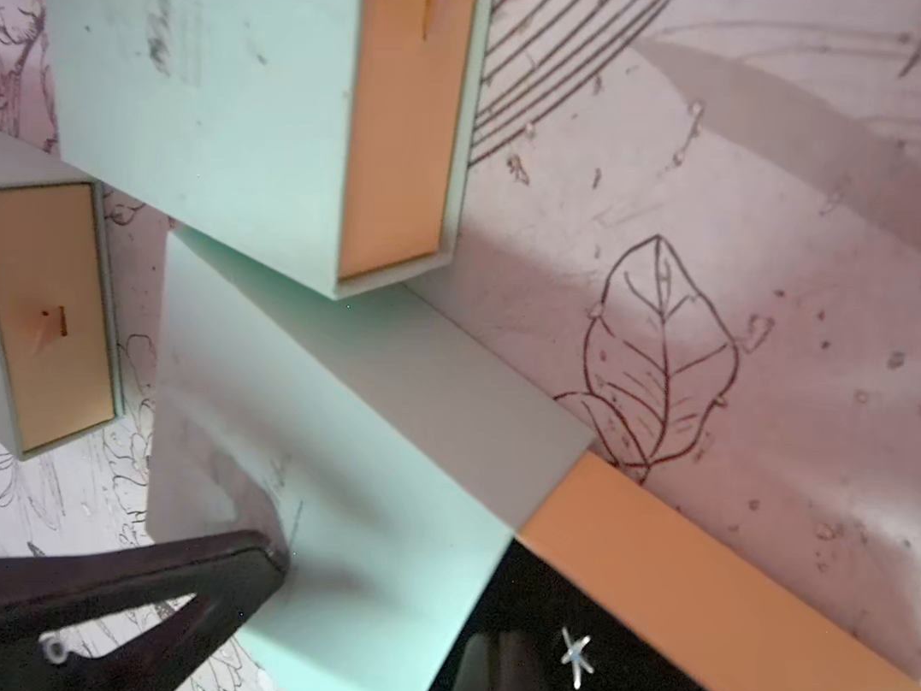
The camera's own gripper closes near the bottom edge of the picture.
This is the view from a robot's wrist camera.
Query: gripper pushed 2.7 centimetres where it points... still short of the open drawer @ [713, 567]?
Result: No
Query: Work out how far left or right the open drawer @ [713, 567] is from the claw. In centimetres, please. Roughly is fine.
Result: 4 to the right
